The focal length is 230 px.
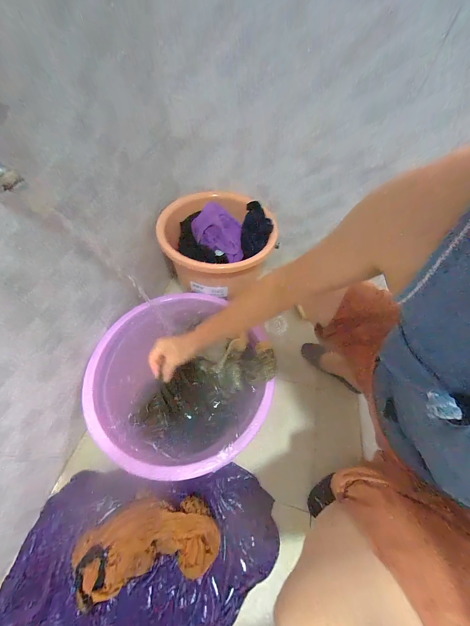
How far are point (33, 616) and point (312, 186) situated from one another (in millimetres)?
1106

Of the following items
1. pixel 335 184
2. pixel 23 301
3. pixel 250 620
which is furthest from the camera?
pixel 335 184

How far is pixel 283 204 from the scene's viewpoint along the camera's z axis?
2.179 ft

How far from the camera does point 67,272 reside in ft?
1.413

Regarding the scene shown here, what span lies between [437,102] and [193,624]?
1.120 meters

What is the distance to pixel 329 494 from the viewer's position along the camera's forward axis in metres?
0.516

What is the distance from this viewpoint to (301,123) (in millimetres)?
550

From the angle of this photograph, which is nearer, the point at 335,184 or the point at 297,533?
the point at 297,533

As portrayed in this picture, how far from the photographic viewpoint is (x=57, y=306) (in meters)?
0.424

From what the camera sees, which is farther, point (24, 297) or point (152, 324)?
point (152, 324)

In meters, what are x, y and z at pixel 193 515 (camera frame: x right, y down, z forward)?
(-0.088, 0.433, 0.484)

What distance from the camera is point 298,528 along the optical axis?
19.57 inches

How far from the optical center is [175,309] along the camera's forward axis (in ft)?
2.047

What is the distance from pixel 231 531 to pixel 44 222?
694 mm

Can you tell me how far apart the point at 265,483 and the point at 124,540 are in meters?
0.311

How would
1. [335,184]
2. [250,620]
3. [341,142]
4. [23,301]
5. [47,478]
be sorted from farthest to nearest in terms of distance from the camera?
[335,184] > [341,142] > [47,478] > [250,620] > [23,301]

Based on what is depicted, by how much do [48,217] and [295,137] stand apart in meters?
0.601

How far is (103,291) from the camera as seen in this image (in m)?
0.523

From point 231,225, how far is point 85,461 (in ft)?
2.306

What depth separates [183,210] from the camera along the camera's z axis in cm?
62.7

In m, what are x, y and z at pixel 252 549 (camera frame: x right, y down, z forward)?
(0.036, 0.497, 0.473)

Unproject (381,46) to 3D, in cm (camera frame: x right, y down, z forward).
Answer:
(26.7, -48.6, 41.2)

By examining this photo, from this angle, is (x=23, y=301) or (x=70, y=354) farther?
(x=70, y=354)
